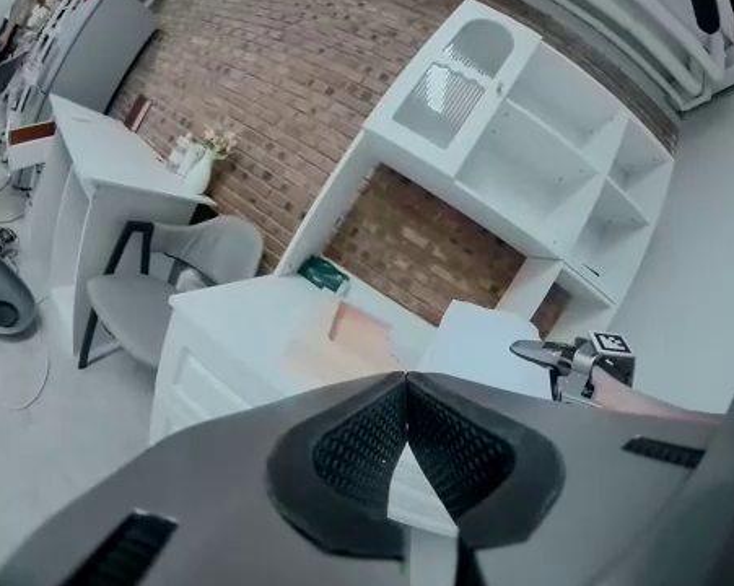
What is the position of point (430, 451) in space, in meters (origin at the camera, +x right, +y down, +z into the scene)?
(0.025, 0.069, 0.097)

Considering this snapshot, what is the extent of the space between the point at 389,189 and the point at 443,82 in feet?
1.49

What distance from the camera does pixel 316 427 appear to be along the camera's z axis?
0.236ft

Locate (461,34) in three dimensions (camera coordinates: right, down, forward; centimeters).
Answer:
(27.4, -81.4, 48.6)

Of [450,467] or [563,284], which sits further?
[563,284]

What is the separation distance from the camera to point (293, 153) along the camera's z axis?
37.79 inches

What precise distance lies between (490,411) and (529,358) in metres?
0.36

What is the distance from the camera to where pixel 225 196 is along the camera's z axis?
1.05 metres

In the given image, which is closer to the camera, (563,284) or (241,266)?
(563,284)

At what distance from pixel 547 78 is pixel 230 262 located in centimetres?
143.0

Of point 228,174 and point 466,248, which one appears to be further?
point 228,174

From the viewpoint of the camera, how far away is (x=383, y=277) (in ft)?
3.27

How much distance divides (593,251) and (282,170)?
1.38 m

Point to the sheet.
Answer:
(467, 329)

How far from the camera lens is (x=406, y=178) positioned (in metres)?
0.90

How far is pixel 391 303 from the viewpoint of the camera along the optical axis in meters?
0.94

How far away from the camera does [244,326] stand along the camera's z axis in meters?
0.47

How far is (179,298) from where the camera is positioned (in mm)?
415
